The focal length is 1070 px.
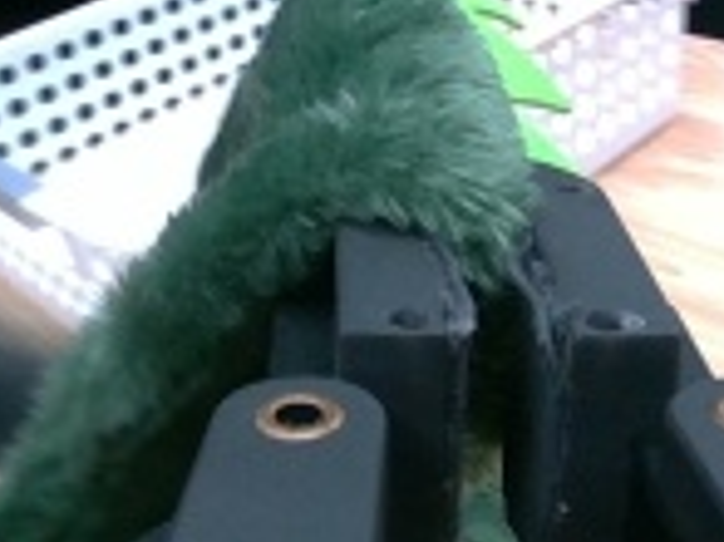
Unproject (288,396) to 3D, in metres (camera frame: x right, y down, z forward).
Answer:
(-0.005, 0.008, 0.074)

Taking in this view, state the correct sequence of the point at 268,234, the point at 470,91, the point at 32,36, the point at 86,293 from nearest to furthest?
the point at 268,234, the point at 470,91, the point at 86,293, the point at 32,36

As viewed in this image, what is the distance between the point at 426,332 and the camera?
7.9 centimetres

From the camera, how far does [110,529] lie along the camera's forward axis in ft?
0.338

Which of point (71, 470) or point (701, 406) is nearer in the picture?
point (701, 406)

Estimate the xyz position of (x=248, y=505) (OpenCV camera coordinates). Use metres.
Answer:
(-0.007, 0.013, 0.063)

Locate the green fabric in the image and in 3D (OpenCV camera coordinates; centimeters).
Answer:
[371, 125], at (0.1, -1.5, 10.6)

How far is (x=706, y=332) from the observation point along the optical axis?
0.359 m

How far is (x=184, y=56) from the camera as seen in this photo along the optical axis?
52.2 cm

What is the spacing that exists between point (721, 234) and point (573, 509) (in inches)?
13.54

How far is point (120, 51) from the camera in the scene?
1.634 ft

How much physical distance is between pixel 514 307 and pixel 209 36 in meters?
0.462

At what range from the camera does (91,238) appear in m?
0.315

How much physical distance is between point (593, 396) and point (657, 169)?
1.268 feet

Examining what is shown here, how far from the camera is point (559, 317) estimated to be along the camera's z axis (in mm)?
82

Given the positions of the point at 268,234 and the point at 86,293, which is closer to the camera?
the point at 268,234

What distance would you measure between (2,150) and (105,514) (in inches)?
15.74

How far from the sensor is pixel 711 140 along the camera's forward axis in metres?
0.460
